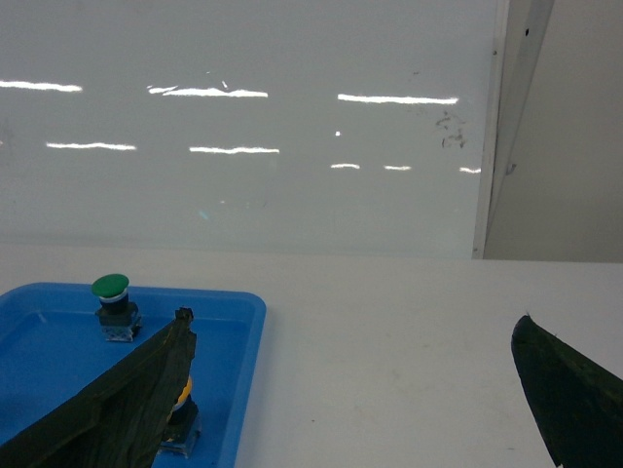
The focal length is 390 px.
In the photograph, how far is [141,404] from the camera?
7.6 centimetres

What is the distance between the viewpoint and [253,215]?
660mm

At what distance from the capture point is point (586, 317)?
1.767 ft

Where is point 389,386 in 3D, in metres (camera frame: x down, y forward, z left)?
(0.155, 0.425, -0.077)

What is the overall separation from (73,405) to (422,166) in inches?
25.05

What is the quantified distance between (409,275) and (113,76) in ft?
1.811

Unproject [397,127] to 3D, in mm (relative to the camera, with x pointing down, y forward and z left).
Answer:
(-189, 632, -128)

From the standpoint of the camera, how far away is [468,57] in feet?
2.006

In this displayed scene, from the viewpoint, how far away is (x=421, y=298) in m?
0.561

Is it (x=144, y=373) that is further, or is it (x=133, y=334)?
(x=133, y=334)

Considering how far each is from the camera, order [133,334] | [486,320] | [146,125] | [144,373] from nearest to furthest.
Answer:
[144,373] → [133,334] → [486,320] → [146,125]

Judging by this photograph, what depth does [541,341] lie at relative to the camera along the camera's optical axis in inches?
3.54

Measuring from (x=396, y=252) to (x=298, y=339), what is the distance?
274mm

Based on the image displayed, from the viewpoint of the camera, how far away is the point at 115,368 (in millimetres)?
77

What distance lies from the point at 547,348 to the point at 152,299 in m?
0.482

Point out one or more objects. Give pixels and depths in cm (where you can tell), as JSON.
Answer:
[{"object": "tray", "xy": [248, 332], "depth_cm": 44.0}, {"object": "vertical frame post", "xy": [506, 128], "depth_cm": 62.3}, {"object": "yellow button", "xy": [184, 393]}]

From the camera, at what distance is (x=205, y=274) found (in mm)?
590

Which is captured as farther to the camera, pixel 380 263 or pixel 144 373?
pixel 380 263
